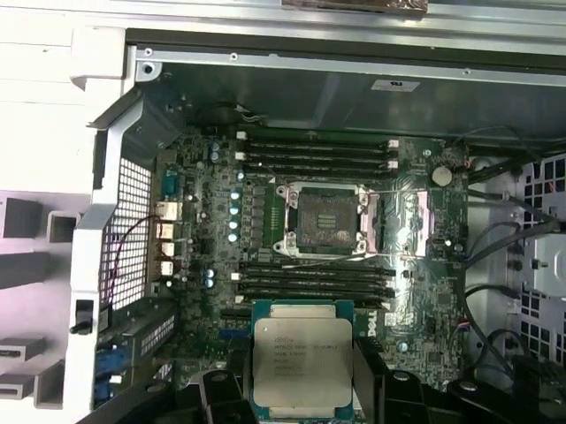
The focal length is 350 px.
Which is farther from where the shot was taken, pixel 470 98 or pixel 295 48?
pixel 470 98

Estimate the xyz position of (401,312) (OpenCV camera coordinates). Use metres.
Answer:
(0.119, 0.097, 0.350)

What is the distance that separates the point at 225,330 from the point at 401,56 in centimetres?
28.0

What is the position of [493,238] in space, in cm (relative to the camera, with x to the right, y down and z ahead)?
(22.4, 2.4, 36.8)

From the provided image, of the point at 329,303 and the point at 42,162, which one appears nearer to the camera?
the point at 329,303

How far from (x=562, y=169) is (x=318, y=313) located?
0.302 metres

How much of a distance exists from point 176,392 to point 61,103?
1.238 ft

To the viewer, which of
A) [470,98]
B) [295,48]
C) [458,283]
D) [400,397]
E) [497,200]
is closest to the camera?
[400,397]

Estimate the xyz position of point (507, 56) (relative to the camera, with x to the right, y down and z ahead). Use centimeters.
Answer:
(13.7, -9.7, 21.1)

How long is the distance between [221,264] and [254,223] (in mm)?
52

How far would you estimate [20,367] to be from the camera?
35.0 cm

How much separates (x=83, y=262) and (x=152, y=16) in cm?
30.6

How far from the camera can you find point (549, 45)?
385 mm

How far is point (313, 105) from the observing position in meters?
0.286

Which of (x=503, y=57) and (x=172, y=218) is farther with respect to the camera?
(x=172, y=218)

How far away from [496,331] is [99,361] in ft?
1.145

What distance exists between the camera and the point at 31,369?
35.0 cm

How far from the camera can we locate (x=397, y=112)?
301 mm

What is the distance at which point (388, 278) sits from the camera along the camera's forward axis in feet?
1.097

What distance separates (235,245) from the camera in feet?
1.149

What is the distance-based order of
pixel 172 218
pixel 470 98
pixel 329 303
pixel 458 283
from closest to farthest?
pixel 329 303 → pixel 470 98 → pixel 172 218 → pixel 458 283

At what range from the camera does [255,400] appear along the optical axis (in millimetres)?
145

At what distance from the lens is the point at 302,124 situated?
1.124ft
